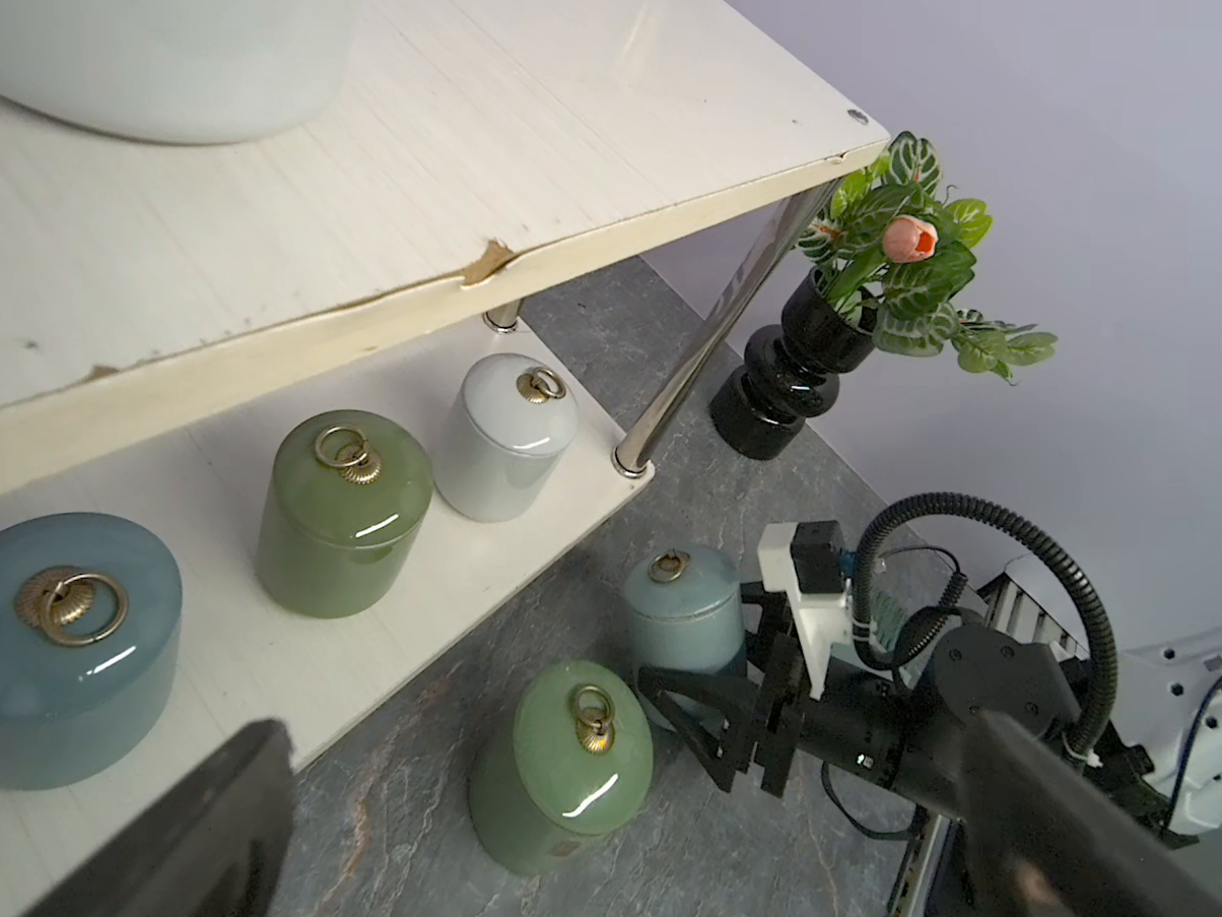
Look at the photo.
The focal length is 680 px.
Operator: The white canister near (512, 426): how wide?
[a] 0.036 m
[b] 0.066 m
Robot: b
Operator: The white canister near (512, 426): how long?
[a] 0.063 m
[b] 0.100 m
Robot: b
